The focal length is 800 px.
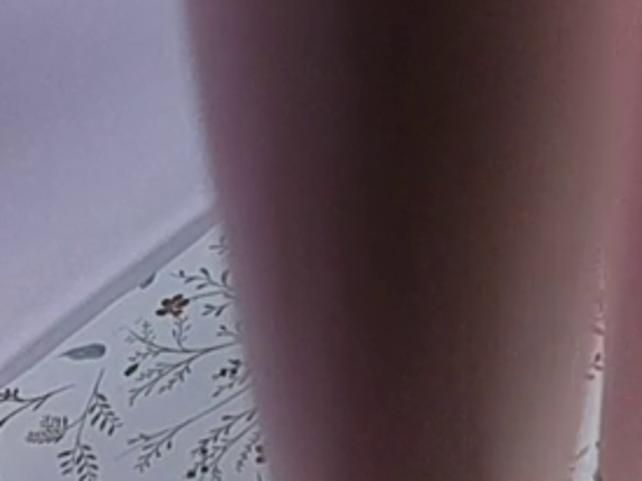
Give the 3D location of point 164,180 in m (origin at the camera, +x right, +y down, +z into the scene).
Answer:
(-0.101, -0.038, 0.508)

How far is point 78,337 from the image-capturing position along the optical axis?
0.45 m

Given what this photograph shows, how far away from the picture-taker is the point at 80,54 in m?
0.44

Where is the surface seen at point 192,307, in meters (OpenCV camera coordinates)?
(-0.073, 0.038, 0.449)

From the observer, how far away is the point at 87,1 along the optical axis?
1.413ft

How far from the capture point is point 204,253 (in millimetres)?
483

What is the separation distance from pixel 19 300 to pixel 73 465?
0.416 feet

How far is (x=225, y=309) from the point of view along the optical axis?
17.33 inches

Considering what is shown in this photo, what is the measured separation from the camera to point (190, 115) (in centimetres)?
50.8

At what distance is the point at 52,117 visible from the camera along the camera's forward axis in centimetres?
44.0

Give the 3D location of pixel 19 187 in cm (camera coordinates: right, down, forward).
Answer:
(-17.4, -2.8, 43.9)

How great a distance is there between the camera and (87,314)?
467 mm

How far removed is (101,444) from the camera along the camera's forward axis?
383mm
